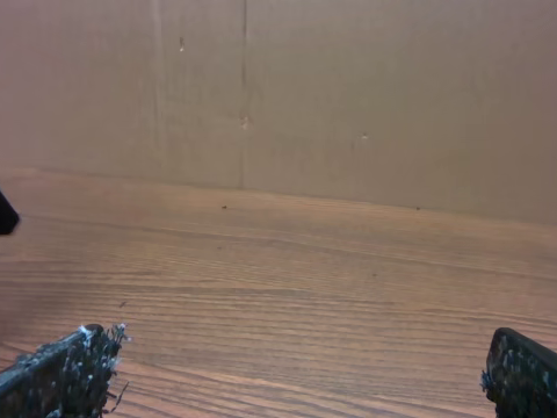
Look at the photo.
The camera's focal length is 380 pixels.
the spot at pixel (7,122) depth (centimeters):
68.6
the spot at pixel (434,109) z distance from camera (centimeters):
54.0
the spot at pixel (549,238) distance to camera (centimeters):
52.0
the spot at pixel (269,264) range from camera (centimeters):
45.1
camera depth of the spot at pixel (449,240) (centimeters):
51.1
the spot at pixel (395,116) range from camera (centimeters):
55.5
